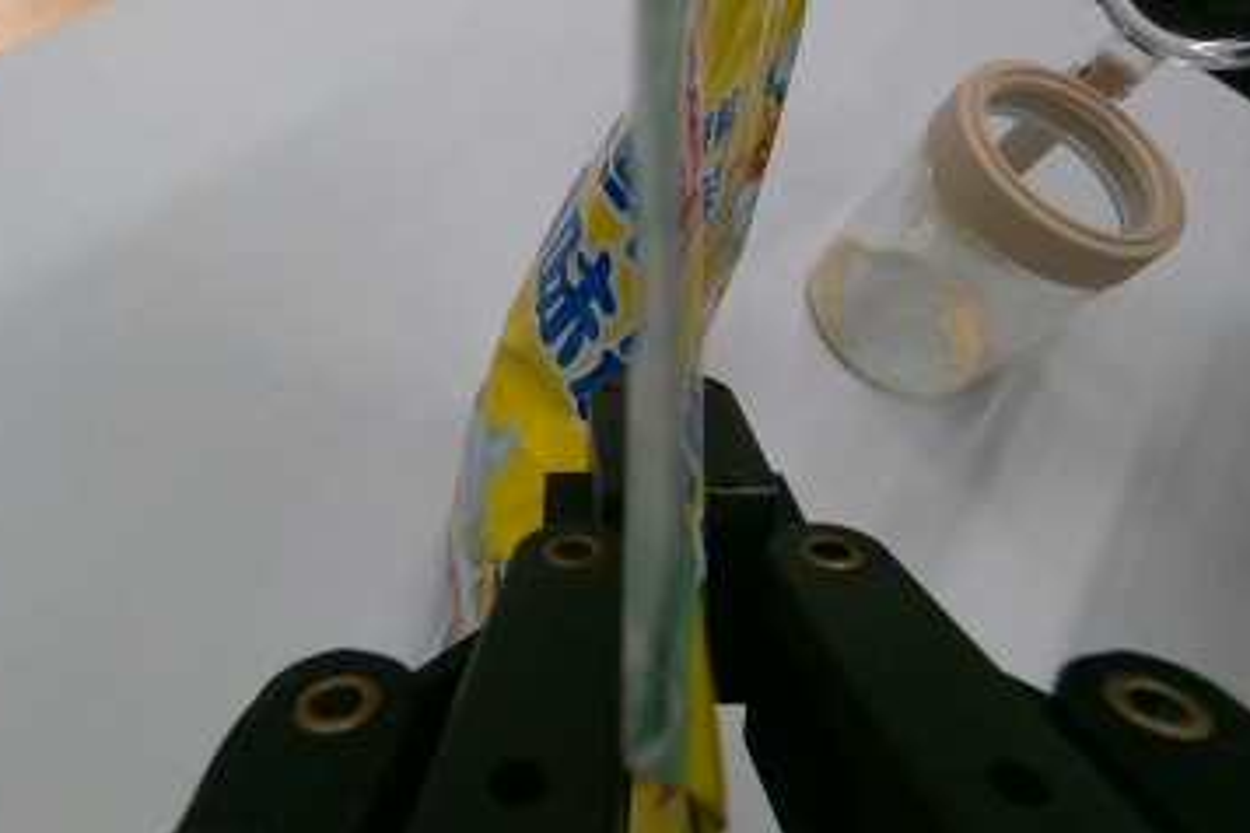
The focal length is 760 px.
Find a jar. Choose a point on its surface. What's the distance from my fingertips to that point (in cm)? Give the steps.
Where the fingertips would meet: pixel (645, 434), depth ≈ 11.2 cm
Jar: pixel (968, 257), depth ≈ 23.2 cm
Forward = object depth - fingertip depth = 23.2 - 11.2 = 12.0 cm
Right of the fingertips ≈ 11.0 cm
Down from the fingertips ≈ -5.2 cm
Straight-line distance = sqrt(forward^2 + right^2 + down^2) = sqrt(12.0^2 + 11.0^2 + (-5.2)^2) = 17.1 cm
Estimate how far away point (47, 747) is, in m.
0.181
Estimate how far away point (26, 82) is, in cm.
26.1
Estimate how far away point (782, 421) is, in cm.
27.6
